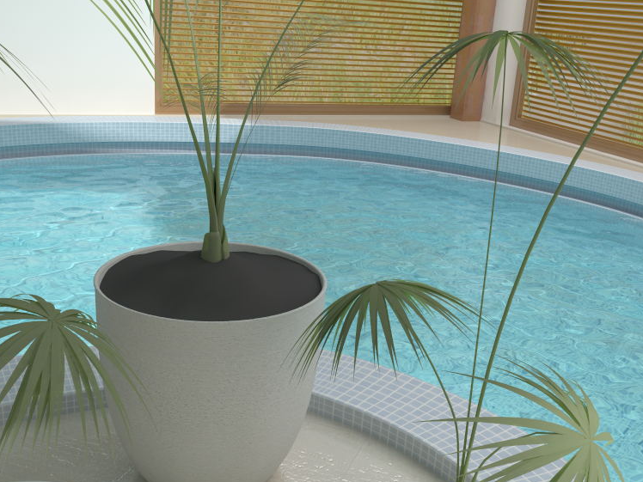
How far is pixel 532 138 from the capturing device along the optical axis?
9141mm

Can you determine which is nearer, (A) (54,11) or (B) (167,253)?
(B) (167,253)

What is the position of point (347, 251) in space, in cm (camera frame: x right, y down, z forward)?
(19, 7, 539)

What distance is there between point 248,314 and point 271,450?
1.42 ft

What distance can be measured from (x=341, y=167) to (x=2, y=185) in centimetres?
329

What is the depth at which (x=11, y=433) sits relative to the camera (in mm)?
2538

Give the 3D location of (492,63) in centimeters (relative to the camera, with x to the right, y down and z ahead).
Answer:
(223, -233, 994)

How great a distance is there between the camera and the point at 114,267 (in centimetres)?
229

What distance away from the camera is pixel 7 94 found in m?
8.06

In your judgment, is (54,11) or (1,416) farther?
(54,11)

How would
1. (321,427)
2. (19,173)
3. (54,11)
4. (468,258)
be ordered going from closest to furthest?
(321,427), (468,258), (19,173), (54,11)

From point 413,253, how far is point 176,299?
3563 millimetres

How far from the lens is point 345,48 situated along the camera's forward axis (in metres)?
9.96

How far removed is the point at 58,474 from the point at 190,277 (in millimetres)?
794

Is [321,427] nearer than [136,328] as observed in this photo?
No

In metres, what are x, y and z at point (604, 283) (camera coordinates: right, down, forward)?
(1.91, 0.29, 5.08)

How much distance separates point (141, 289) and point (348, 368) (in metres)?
1.10

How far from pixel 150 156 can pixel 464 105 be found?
4336 millimetres

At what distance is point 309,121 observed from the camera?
9215mm

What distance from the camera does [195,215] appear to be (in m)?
6.01

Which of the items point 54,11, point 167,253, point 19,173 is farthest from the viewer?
point 54,11

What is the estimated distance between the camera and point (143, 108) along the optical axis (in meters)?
8.67

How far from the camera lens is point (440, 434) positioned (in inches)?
99.6
